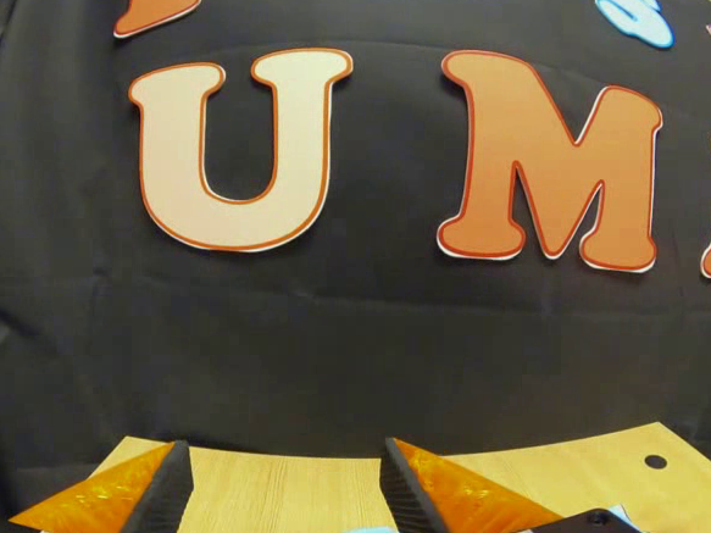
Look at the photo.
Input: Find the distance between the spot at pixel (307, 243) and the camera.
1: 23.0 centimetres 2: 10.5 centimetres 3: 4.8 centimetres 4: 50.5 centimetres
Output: 4
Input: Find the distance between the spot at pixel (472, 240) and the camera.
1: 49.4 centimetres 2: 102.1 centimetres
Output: 1
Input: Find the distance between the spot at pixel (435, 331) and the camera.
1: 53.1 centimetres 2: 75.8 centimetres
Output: 1
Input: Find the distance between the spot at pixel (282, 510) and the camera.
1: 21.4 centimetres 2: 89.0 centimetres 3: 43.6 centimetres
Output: 3
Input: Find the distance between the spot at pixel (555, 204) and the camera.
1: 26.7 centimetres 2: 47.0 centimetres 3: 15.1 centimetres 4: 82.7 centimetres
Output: 2
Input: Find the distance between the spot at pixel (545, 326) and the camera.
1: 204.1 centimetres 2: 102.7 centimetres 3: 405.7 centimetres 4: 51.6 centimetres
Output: 4
